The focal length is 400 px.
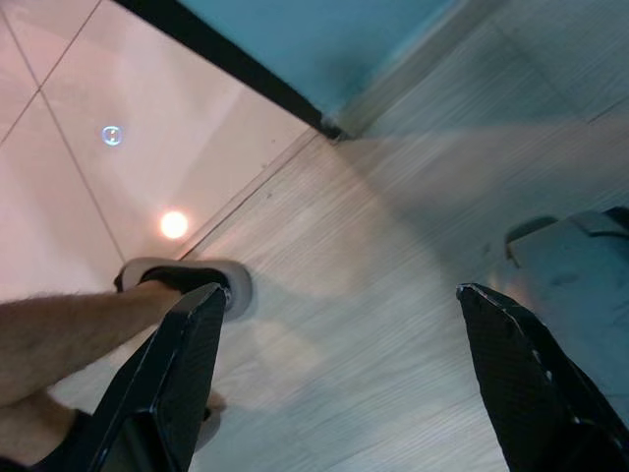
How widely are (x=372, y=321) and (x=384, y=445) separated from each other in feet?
0.529

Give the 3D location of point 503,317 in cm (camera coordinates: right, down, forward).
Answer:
(4.1, 1.8, 8.7)

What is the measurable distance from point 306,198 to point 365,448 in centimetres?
34.7

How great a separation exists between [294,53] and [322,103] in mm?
94

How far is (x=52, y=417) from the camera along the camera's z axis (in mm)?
447

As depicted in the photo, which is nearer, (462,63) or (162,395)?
(162,395)

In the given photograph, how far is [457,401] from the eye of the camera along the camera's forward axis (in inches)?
19.15

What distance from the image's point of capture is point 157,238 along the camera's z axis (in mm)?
671

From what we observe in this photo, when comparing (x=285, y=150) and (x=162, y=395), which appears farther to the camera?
(x=285, y=150)

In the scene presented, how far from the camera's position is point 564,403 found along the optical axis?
2.63 inches

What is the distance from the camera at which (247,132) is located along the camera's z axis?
61.5cm

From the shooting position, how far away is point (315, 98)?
0.459 m

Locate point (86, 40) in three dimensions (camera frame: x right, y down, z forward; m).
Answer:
(-0.461, -0.390, 0.804)

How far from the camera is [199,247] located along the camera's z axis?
0.639 metres

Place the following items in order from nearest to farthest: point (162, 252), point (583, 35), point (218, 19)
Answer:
point (218, 19), point (583, 35), point (162, 252)

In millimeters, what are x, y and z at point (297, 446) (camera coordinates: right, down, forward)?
(-27, 299, 563)

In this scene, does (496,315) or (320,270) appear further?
(320,270)

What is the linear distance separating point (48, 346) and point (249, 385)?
0.288 m

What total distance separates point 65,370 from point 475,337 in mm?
441

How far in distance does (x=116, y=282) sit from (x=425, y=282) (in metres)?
0.477

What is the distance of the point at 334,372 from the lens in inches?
21.58

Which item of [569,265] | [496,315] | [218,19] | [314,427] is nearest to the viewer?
[496,315]

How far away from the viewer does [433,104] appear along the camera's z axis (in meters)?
0.517
